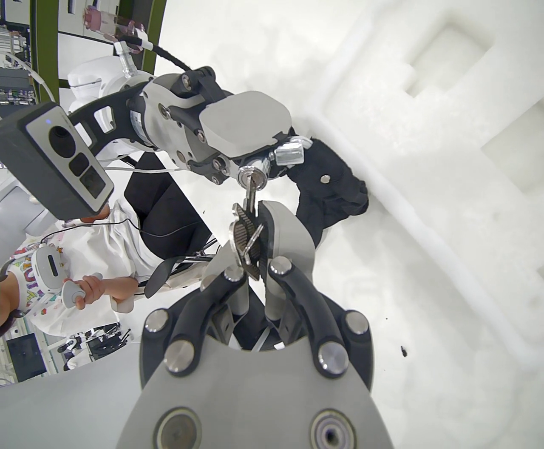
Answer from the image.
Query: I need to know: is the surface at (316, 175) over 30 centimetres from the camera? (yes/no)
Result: No
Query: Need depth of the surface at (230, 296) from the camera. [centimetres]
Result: 7.9 centimetres
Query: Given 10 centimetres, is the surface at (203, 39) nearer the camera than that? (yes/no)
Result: No
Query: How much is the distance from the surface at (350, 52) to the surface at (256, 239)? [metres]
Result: 0.186 metres
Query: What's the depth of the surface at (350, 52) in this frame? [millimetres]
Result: 169 millimetres
